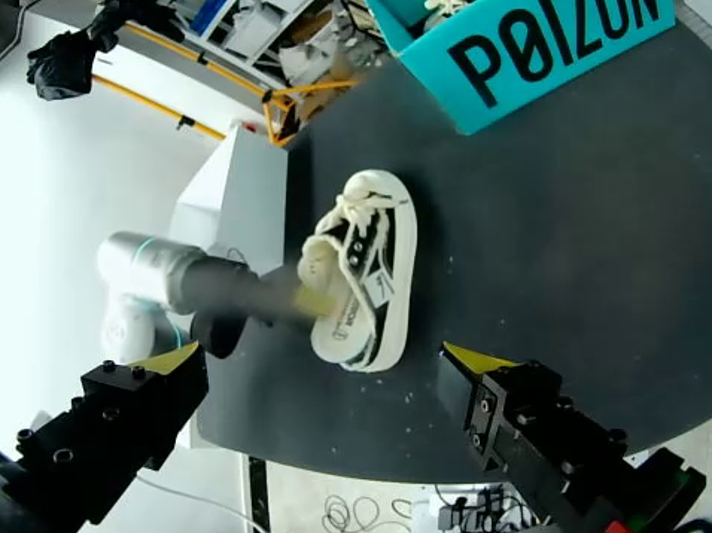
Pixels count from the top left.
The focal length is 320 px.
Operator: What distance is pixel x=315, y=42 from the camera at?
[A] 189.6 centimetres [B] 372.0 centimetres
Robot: [A] 189.6 centimetres
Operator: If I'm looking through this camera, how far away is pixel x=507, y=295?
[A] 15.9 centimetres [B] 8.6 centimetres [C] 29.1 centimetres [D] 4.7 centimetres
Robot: [C] 29.1 centimetres
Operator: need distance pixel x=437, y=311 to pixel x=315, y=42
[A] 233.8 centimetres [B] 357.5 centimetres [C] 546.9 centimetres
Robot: [A] 233.8 centimetres
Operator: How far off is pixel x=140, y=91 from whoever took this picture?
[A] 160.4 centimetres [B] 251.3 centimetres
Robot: [A] 160.4 centimetres
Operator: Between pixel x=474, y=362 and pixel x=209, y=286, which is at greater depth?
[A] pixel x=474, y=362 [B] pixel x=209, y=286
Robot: [B] pixel x=209, y=286
